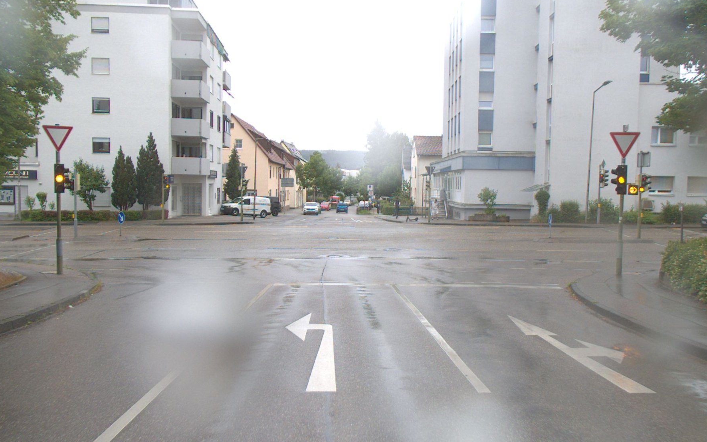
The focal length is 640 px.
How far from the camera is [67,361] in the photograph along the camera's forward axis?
22.5 feet

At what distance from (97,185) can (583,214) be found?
1291 inches

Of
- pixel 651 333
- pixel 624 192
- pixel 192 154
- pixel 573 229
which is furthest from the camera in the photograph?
pixel 192 154

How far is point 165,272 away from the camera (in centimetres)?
1917

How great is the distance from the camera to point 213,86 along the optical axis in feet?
181

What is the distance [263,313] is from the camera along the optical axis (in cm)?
1059

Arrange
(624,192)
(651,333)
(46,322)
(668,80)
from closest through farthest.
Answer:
(651,333) → (46,322) → (668,80) → (624,192)

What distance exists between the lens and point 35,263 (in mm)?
18639

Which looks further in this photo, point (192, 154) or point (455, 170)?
point (455, 170)

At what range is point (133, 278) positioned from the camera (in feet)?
58.4

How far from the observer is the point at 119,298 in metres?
13.3

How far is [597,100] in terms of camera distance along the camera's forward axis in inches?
1738

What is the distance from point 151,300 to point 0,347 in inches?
186

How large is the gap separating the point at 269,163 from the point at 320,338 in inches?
2829

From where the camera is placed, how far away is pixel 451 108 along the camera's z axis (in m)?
57.3

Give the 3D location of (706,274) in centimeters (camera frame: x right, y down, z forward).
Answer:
(662, 96, 1208)

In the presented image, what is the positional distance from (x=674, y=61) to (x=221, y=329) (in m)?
10.8

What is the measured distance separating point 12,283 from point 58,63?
6.25m

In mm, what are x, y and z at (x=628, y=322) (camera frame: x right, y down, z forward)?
(4223, 1482, 9861)

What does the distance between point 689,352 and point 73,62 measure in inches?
651

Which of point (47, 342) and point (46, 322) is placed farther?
point (46, 322)

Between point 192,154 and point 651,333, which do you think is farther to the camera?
point 192,154

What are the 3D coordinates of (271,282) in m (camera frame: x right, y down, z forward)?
(-2.08, 1.48, 16.31)
